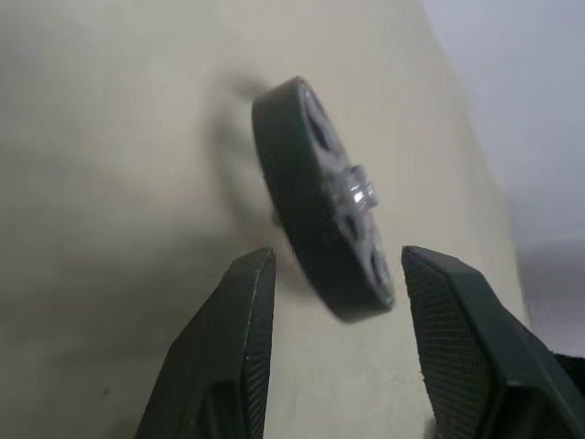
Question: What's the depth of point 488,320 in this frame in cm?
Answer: 6.5 cm

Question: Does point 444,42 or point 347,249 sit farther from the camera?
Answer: point 444,42

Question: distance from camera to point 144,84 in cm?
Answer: 11.5 cm

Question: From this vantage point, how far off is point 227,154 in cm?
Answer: 13.8 cm

